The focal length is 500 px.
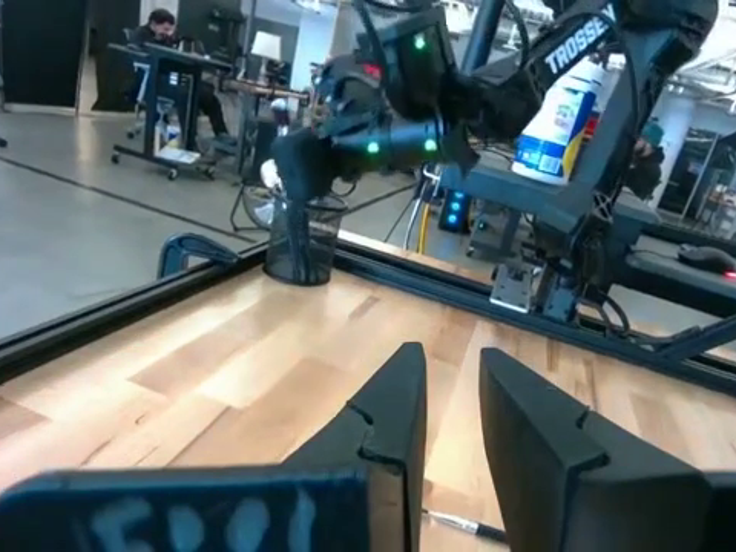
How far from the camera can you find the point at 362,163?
1.545ft

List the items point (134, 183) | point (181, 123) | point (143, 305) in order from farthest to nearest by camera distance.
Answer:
point (181, 123) → point (134, 183) → point (143, 305)

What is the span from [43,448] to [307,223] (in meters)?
0.34

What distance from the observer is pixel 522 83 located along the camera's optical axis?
0.44 m

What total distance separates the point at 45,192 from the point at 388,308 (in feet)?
11.03

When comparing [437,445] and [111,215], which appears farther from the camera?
[111,215]

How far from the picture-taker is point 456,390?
0.44m

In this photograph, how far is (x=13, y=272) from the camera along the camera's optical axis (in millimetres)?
2219

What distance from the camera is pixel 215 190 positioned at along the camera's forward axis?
4.09 m

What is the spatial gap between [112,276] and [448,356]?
2.25 metres

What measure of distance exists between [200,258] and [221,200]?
3506 millimetres

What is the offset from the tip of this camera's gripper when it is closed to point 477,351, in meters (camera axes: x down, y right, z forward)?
(0.061, 0.098, 0.416)

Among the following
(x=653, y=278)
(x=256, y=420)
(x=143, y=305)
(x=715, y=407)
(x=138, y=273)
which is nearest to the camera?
(x=256, y=420)

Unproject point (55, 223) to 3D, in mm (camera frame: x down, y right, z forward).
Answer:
(-283, -1663, 2810)

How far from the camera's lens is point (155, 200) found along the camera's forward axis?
11.639 feet

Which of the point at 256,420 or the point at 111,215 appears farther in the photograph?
the point at 111,215

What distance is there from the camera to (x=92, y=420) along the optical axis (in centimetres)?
32.2

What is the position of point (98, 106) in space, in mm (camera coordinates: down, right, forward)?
(-1776, -2802, 5461)

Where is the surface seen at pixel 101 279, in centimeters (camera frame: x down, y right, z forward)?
(1.8, -117.8, 231.9)

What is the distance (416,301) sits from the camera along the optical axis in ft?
2.03

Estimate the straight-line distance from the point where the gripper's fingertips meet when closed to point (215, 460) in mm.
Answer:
250

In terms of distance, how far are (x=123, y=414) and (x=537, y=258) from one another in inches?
19.02

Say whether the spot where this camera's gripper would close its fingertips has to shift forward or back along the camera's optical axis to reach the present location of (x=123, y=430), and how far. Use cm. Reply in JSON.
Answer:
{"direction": "forward", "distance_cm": 21.2}

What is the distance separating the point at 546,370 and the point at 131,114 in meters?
6.30

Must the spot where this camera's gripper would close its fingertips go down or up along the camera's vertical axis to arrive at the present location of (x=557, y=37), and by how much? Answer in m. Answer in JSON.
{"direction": "up", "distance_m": 0.249}

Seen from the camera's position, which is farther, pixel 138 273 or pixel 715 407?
pixel 138 273

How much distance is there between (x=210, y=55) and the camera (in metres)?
4.11
